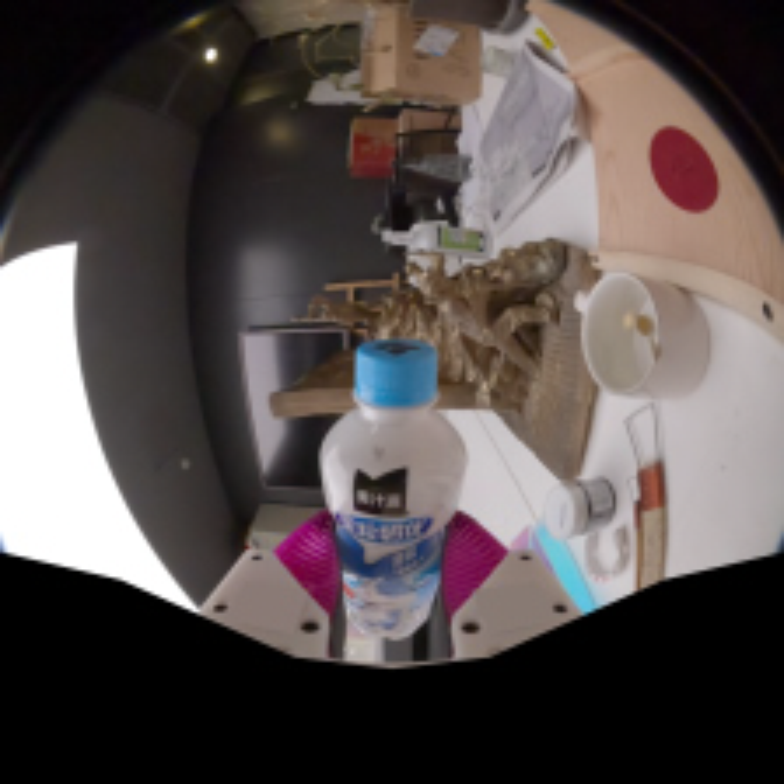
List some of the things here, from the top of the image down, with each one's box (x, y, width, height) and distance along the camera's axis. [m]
cardboard box: [350, 116, 49, 62]; 1.454 m
clear plastic bag: [402, 154, 70, 28]; 0.626 m
brown wooden sculpture: [301, 238, 297, 242]; 0.322 m
small white jar: [546, 480, 70, 59]; 0.230 m
clear tape roll: [584, 525, 46, 56]; 0.230 m

